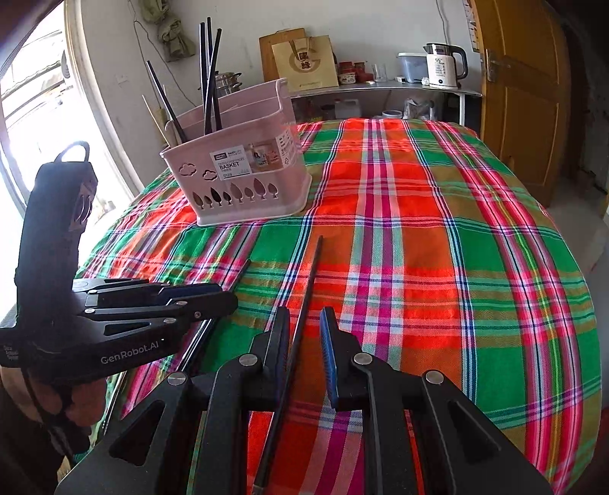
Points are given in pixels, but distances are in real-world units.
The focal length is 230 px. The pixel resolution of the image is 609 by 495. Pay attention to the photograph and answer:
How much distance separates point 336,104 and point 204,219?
4.248 feet

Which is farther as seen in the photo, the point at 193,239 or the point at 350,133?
the point at 350,133

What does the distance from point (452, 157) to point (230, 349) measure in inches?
14.64

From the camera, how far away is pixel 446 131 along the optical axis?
350 millimetres

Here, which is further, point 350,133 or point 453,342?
point 350,133

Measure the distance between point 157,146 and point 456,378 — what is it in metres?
1.657

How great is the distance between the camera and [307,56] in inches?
35.14

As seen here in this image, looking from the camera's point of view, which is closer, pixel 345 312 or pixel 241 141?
pixel 345 312

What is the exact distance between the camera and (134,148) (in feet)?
3.310

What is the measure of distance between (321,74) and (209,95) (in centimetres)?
116.8

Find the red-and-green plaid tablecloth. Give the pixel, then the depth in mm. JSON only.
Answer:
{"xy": [437, 236], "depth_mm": 178}

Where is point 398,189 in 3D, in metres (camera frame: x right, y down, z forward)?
(0.106, -0.073, 0.238)

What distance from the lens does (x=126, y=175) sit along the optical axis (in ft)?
3.494

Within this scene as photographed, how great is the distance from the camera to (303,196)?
260mm

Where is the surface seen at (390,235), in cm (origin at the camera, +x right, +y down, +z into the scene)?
(7.6, -1.7, 19.3)

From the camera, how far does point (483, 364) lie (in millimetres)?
102

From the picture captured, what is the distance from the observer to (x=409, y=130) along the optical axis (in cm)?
37.6

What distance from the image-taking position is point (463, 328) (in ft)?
0.403
